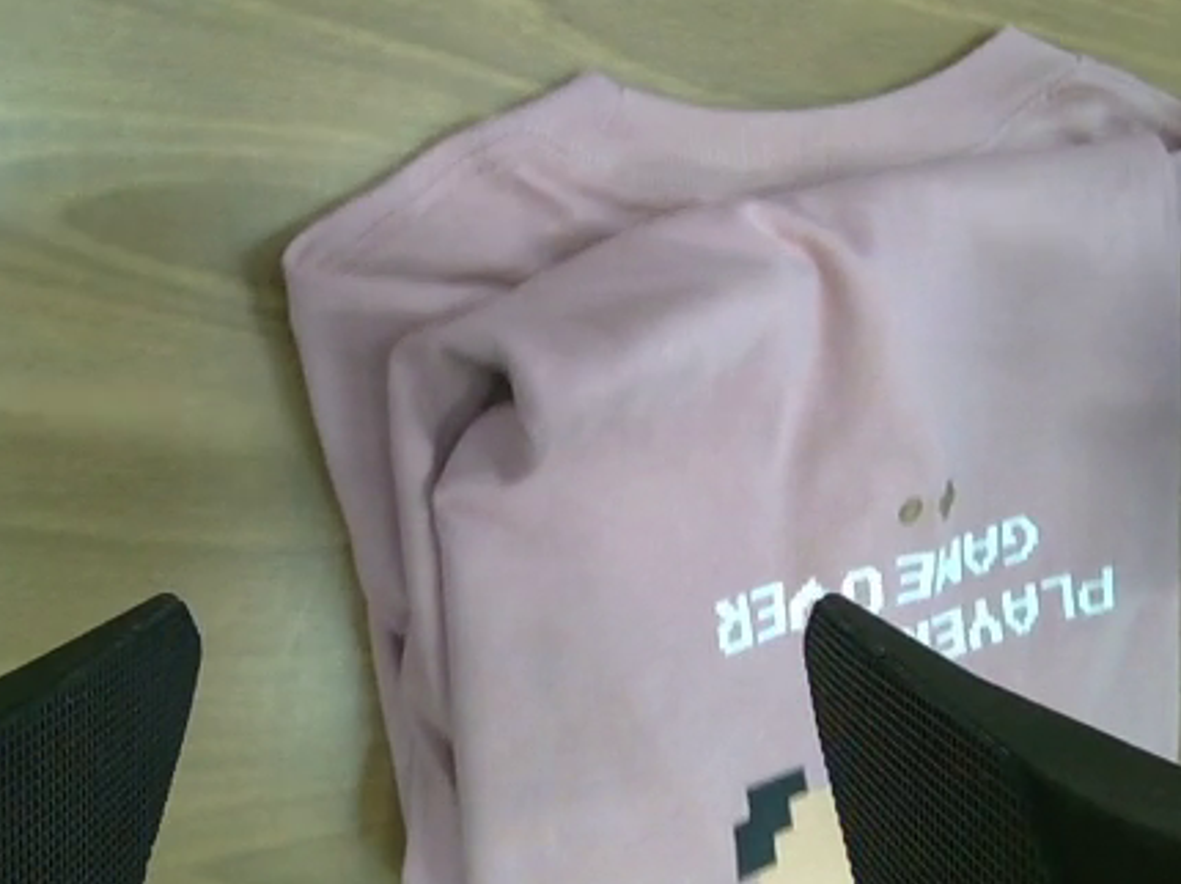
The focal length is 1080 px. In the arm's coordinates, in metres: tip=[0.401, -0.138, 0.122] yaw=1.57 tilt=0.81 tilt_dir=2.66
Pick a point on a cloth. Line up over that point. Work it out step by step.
Cloth: pixel (663, 369)
Going straight down, the gripper lands at: (307, 493)
Gap right in the picture ≈ 0.067 m
Gap up in the picture ≈ 0.028 m
Picture right, in the arm's axes = (cos(yaw), sin(yaw)) = (cos(1.57), sin(1.57)) = (0.001, 1.000)
Picture up, in the arm's axes = (-sin(yaw), cos(yaw)) = (-1.000, 0.001)
Move = gap right × picture right + gap up × picture up = 0.067 × (0.001, 1.000) + 0.028 × (-1.000, 0.001) = (-0.028, 0.067) m
Target = tip + move = (0.401, -0.138) + (-0.028, 0.067) = (0.373, -0.071) m
Distance to move = √((-0.028)² + 0.067²) = 0.073 m
Lined up before the move (within 0.02 m)? 0.073 ≥ 0.02, so no
